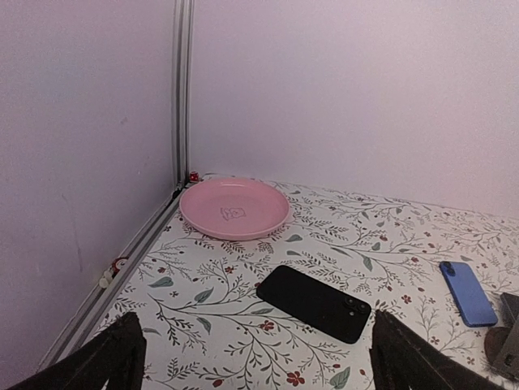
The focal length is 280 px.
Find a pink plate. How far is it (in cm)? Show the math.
Pixel: (231, 209)
Opposite edges: (180, 209), (289, 209)
Apparent size = 289 - 180 = 109 px
Real size ~ 19.5 cm
Distance from the camera = focal length * real size / apparent size = 280 * 19.5 / 109 = 50.1 cm
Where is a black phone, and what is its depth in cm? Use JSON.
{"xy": [330, 310], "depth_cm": 32.0}
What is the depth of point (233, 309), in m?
0.321
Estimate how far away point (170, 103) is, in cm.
55.8
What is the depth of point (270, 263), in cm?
40.2
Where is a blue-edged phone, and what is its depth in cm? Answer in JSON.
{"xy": [476, 312], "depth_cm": 29.9}
